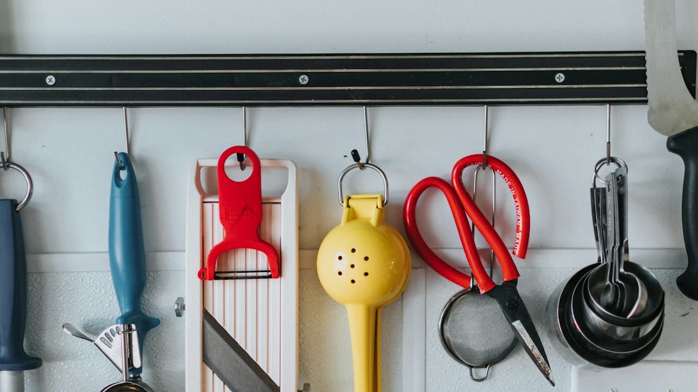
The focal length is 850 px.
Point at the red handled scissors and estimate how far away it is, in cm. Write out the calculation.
Pixel: (470, 248)
Opposite edges: (452, 168), (552, 384)
Apparent span = sqrt((552 - 452)**2 + (384 - 168)**2) = 238 px
Physical span ~ 19.1 cm
Distance = focal length * physical span / apparent span = 850 * 19.1 / 238 = 68.2 cm
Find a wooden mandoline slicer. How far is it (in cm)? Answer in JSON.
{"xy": [242, 348], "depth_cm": 69.5}
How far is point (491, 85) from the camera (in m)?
0.69
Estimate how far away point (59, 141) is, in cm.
71.4
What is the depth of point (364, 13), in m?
0.70
